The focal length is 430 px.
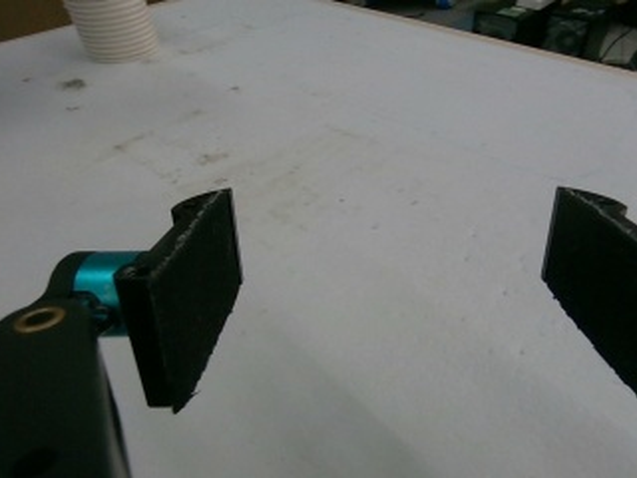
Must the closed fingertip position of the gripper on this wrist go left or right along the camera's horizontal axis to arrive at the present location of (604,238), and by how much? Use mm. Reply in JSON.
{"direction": "right", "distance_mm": 40}

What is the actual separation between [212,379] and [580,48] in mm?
1790

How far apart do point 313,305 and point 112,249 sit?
0.398 feet

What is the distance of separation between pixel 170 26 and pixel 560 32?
150.1 centimetres

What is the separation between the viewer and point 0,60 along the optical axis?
0.484 meters

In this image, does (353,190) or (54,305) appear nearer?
(54,305)

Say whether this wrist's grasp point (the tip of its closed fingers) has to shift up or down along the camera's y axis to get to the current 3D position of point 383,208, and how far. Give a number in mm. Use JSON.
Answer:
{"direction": "up", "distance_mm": 25}

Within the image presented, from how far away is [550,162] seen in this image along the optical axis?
0.919 ft

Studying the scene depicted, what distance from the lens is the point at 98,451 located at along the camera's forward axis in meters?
0.047

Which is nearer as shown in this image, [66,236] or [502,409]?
[502,409]

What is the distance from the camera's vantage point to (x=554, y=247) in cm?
10.6

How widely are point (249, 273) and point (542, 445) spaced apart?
5.96 inches

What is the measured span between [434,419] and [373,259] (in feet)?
0.289

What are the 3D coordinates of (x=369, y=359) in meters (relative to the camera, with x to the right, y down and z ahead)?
(0.022, 0.052, 0.185)

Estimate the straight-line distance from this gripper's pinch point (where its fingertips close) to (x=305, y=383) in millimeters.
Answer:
90

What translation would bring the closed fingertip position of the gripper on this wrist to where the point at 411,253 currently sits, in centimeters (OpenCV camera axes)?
(3.1, 0.2, 11.7)

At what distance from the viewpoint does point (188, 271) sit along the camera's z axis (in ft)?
0.284

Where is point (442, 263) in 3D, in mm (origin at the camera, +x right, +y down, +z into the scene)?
(65, 13, 221)

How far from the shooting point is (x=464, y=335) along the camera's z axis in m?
0.188

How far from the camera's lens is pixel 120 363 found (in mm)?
195

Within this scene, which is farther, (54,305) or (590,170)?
(590,170)

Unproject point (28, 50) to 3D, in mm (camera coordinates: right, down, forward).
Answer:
(-315, -206, 501)

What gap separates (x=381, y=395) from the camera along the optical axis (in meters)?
0.173

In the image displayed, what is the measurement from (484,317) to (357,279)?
0.064 m

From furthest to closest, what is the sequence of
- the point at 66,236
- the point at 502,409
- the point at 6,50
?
the point at 6,50, the point at 66,236, the point at 502,409

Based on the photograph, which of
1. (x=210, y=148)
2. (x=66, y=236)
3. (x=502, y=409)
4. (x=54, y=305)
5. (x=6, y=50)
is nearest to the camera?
(x=54, y=305)

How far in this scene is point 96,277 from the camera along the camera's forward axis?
85 mm
